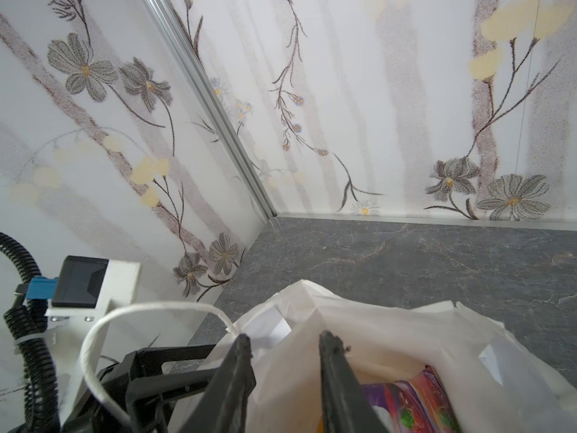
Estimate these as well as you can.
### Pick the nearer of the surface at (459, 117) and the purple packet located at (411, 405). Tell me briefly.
That would be the purple packet located at (411, 405).

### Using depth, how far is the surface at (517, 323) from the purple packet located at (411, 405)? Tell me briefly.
Roughly 28 cm.

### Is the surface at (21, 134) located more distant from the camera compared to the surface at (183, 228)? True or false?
false

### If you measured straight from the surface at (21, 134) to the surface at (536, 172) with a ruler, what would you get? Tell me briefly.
Estimated: 84 cm.

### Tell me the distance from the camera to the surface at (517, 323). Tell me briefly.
Looks like 36 cm.

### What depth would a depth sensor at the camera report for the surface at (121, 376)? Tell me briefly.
I'd estimate 17 cm.

